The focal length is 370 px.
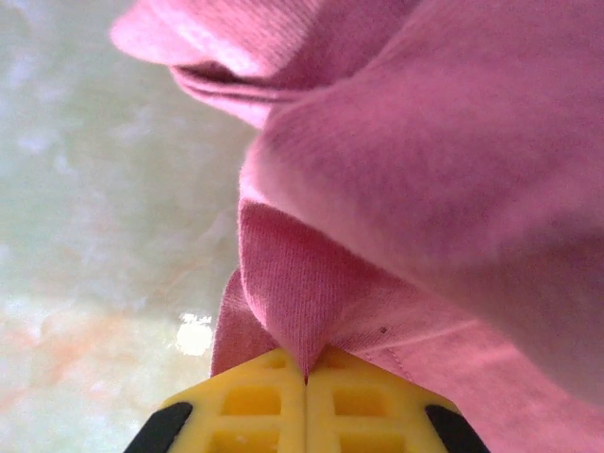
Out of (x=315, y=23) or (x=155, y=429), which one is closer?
(x=155, y=429)

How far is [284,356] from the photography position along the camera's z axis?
8.3cm

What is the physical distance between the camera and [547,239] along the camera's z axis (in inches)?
3.34

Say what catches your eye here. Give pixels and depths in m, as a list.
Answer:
- salmon-pink t-shirt (424, 189): 0.080 m

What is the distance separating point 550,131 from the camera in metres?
0.08

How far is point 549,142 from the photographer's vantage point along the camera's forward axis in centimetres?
8.2

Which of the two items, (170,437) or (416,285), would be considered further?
(416,285)

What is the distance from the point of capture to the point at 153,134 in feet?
0.30

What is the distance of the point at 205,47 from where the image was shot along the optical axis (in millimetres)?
77

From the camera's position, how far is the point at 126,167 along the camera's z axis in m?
0.09

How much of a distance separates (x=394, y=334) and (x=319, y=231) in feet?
0.12

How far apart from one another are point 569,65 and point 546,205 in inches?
1.21

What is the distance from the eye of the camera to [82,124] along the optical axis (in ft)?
0.30

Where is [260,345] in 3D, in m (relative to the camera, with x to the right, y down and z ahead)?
(-0.010, 0.031, 0.095)

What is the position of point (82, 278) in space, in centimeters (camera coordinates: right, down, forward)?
(-6.0, 1.4, 10.1)

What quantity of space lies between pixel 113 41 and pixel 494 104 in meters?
0.09

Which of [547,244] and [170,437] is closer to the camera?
[170,437]

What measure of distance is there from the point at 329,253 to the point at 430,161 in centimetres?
3.0
